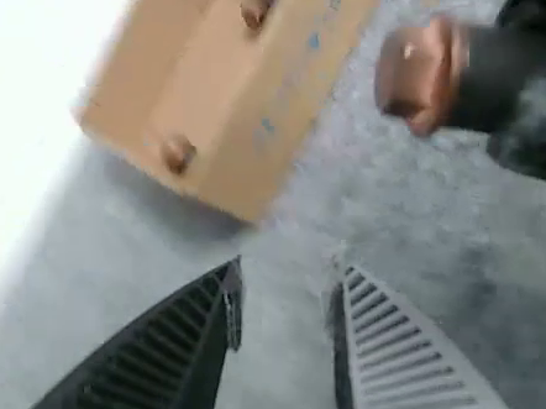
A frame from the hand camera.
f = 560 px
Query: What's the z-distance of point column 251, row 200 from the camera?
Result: 0.263 metres
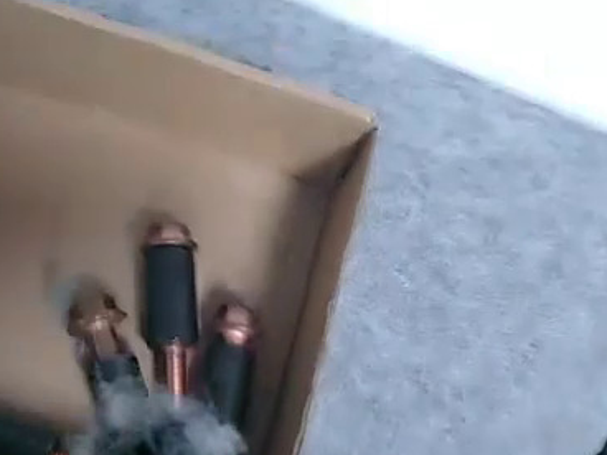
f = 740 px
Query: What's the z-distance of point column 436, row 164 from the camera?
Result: 0.312 metres
